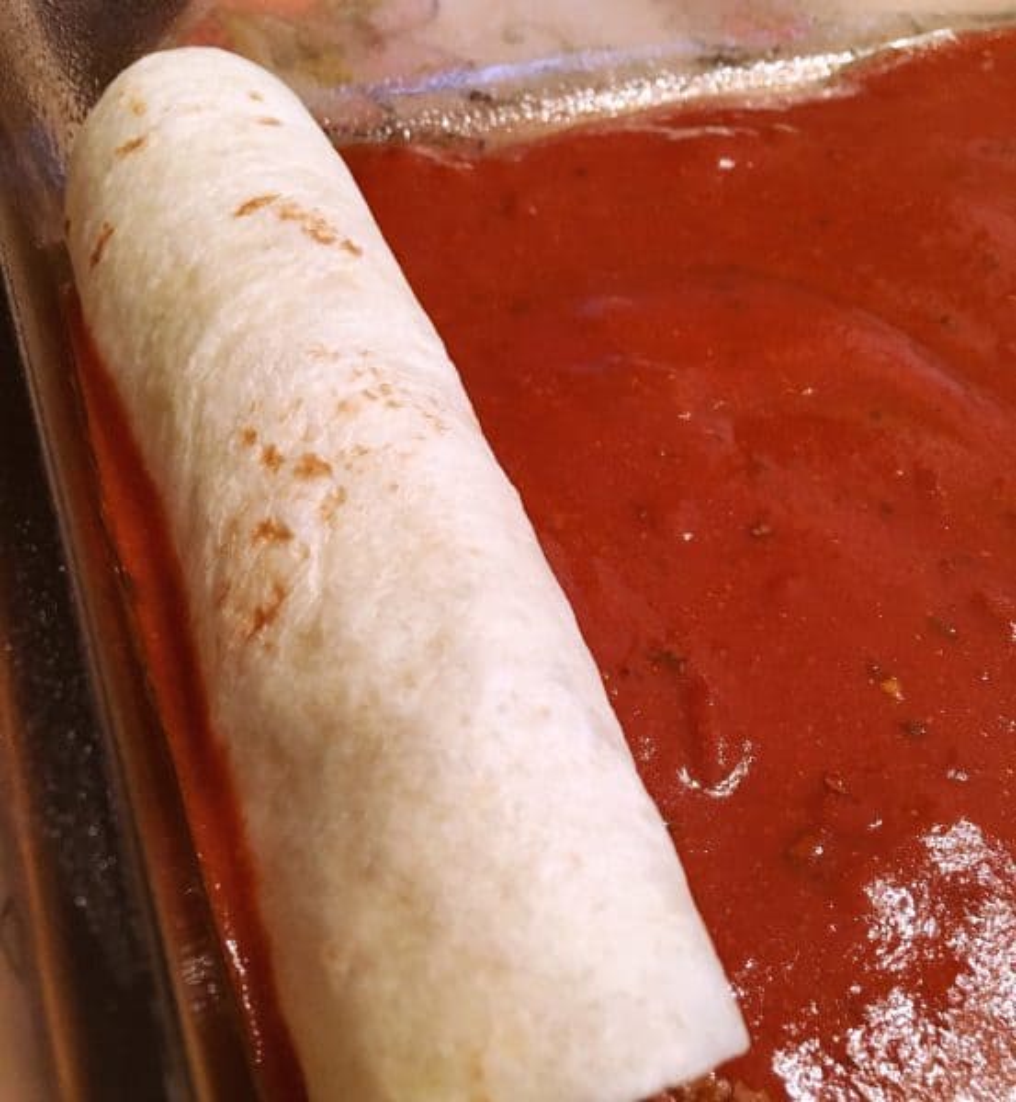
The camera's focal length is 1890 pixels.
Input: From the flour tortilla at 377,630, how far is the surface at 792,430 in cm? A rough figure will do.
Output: About 10 cm.
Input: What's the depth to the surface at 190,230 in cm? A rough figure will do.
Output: About 29 cm.
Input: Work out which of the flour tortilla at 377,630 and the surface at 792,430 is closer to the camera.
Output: The flour tortilla at 377,630.
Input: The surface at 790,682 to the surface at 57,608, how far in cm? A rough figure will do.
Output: About 11 cm.
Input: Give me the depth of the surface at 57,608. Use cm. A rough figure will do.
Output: About 26 cm.
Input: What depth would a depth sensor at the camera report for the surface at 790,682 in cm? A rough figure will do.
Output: About 28 cm.
